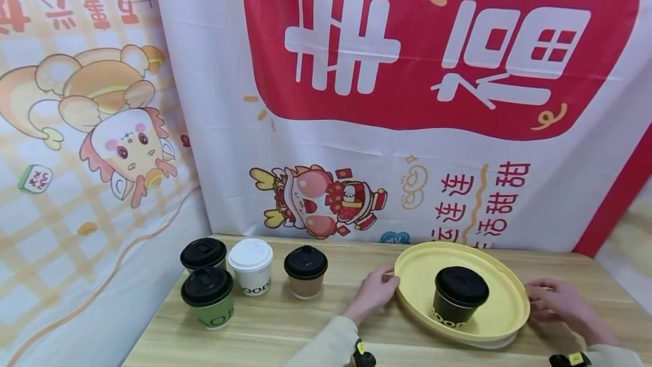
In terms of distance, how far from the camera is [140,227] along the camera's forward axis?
0.60m

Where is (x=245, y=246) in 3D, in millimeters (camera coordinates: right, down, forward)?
(-167, 144, 625)

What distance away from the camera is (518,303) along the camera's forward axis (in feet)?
2.01

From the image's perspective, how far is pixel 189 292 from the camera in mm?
527

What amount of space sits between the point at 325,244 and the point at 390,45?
1.784 feet

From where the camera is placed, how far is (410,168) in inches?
27.92

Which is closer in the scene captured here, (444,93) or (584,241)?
(444,93)

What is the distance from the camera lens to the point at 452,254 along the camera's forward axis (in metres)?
0.69

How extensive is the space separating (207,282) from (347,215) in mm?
378

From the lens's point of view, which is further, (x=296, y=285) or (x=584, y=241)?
(x=584, y=241)

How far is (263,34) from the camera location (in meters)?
0.56

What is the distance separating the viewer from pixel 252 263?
604 mm

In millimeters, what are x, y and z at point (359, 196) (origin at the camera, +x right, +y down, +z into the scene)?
(83, 37, 749)

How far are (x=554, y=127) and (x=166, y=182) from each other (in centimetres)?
80.8

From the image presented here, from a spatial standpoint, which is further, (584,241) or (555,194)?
(584,241)

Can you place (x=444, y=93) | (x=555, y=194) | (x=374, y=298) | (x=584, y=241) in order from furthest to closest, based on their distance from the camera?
1. (x=584, y=241)
2. (x=555, y=194)
3. (x=444, y=93)
4. (x=374, y=298)

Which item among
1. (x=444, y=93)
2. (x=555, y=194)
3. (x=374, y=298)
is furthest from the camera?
(x=555, y=194)

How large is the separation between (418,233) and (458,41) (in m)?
0.51

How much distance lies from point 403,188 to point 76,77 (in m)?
0.66

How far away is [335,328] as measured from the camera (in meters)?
0.50

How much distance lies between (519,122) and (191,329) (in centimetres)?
78.8

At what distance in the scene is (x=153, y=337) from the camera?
1.840ft

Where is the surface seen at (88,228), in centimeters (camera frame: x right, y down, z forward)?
(-38.1, 8.1, 48.4)
